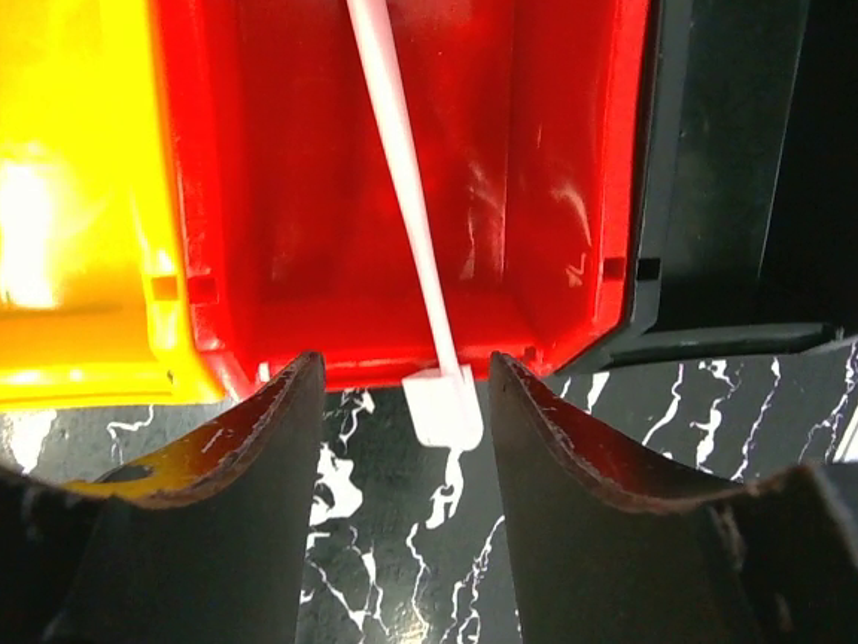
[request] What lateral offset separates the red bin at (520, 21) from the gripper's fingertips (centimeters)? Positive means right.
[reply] +4.0
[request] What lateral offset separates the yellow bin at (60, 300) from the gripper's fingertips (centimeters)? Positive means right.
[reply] -13.0
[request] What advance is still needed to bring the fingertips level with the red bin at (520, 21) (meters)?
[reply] 0.126
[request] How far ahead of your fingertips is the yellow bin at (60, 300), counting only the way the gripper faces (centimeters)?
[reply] 5.6
